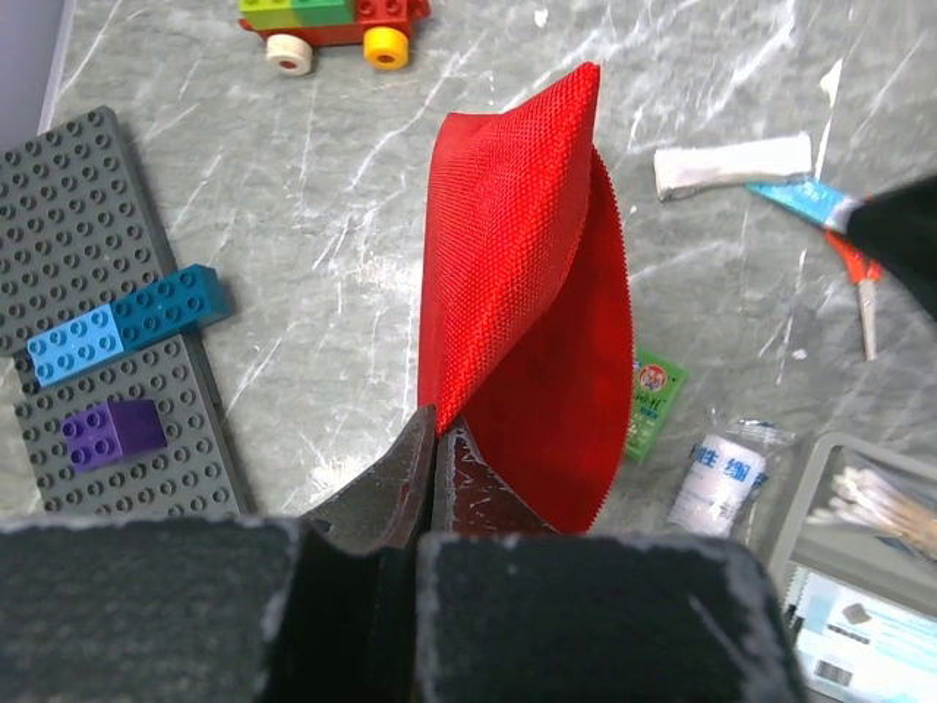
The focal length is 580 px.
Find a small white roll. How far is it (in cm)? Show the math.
Pixel: (782, 160)
Endpoints: (656, 175), (812, 158)
Apparent size = √((812 − 656)² + (175 − 158)²) = 157 px
Actual size ≈ 8.6 cm
Depth = focal length × actual size ÷ apparent size = 580 × 8.6 ÷ 157 = 31.8 cm
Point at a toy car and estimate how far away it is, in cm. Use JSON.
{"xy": [295, 28], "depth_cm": 34.6}
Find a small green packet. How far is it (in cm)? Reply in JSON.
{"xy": [659, 377], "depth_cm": 32.3}
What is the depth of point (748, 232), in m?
0.34
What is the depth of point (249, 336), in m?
0.37
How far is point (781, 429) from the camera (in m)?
0.33
